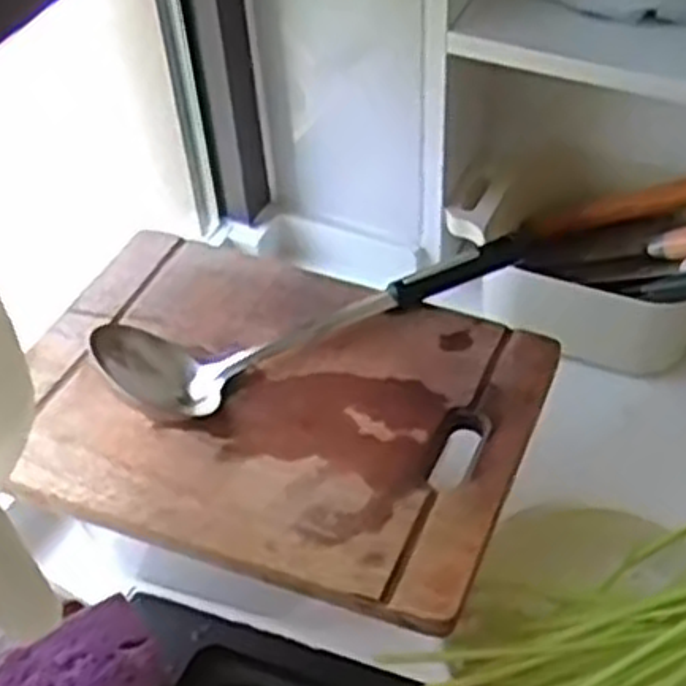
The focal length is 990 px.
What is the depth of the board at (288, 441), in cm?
69.6
